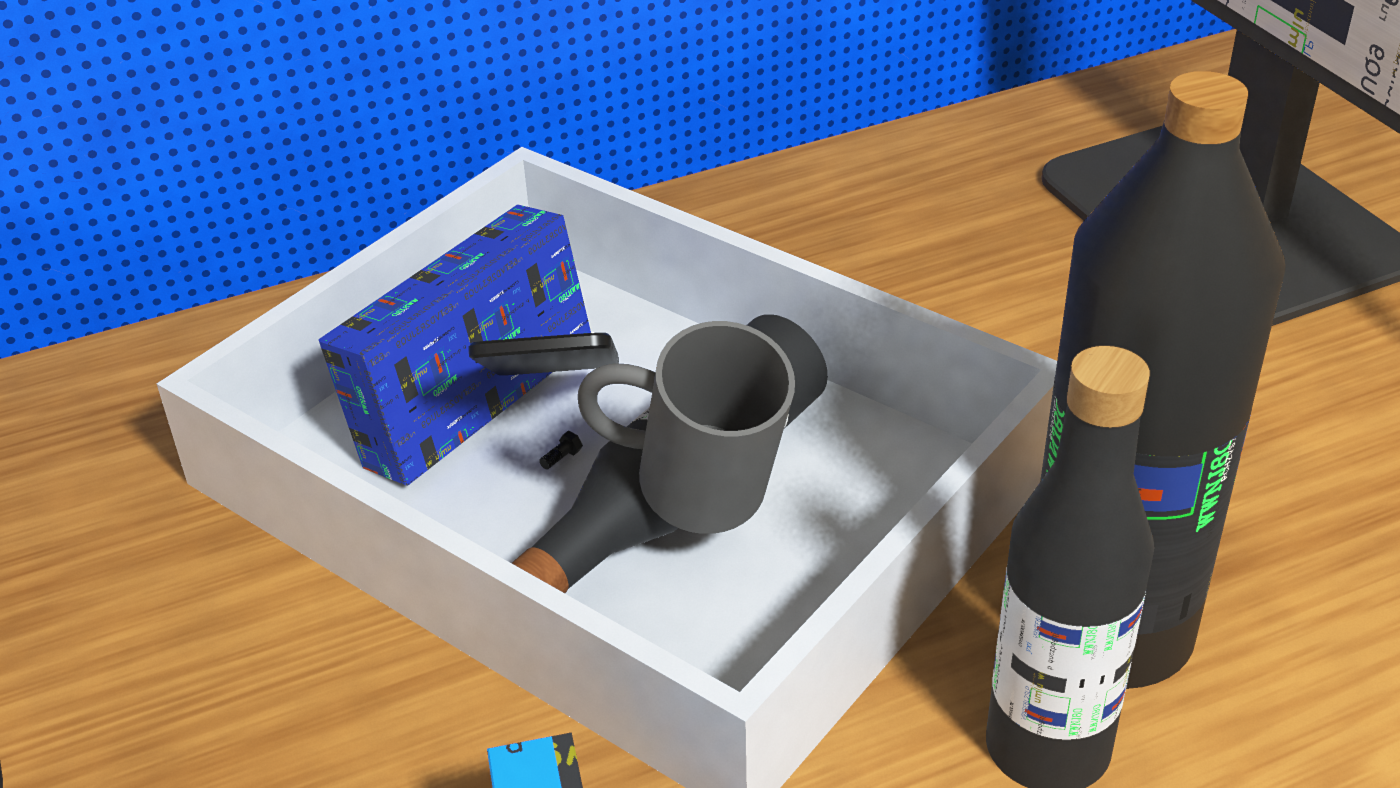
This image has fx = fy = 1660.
Seen from the camera, the bottle at pixel (1196,332) lies at a depth of 0.68m.
Seen from the camera, the mug at pixel (712,395) lies at a depth of 0.86m.
Seen from the camera, the phone at pixel (545,353) lies at a depth of 0.84m.
Seen from the camera, the box at pixel (428,334) lies at a depth of 0.92m.
Seen from the camera, the spot at pixel (1227,523) lies at a depth of 0.91m.
